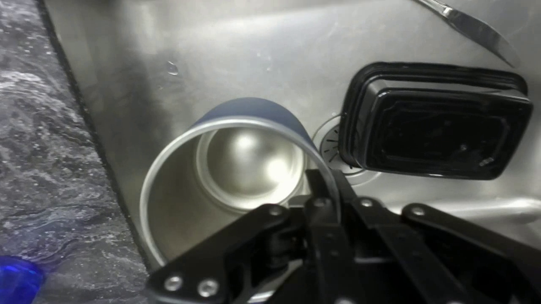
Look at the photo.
**Quick check: the black container wider than 5 centimeters? Yes or no?**
Yes

**Depth-wise, which is further back, the drain or the black container?**
I think the drain.

**How far away does the knife sit from the point where this was shot?**
Around 35.6 centimeters.

